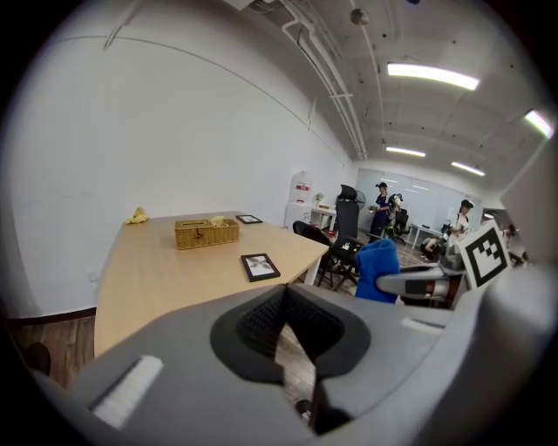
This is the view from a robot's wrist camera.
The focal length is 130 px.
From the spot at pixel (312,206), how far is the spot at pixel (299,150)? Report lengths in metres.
1.12

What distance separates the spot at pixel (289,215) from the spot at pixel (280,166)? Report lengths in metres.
0.73

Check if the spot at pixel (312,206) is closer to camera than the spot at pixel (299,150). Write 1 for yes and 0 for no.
0

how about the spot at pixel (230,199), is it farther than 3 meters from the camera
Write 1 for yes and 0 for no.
0

